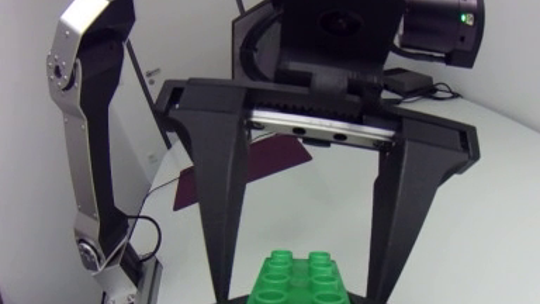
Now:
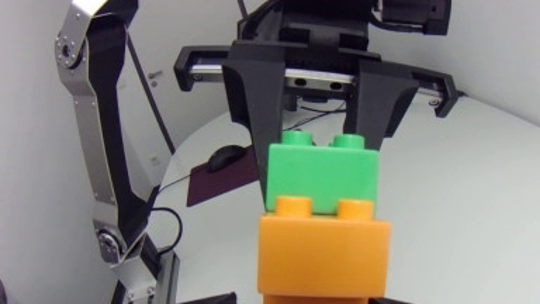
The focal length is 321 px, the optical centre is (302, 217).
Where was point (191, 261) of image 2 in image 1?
[174, 267]
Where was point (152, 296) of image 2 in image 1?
[132, 303]
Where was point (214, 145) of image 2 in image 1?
hidden
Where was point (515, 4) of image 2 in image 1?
[512, 6]
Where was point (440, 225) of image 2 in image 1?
[424, 238]
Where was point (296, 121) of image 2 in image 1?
hidden
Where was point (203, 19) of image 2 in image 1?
[201, 17]
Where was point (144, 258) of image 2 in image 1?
[124, 266]
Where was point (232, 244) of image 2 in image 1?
hidden
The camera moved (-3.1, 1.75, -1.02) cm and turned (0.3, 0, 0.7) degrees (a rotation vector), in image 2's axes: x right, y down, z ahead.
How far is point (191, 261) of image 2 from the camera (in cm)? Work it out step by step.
In image 1: (174, 267)
Lens distortion: too large to triangulate
Depth ≈ 54.2 cm
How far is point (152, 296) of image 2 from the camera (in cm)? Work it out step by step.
In image 1: (132, 303)
Lens distortion: too large to triangulate
Depth ≈ 43.0 cm
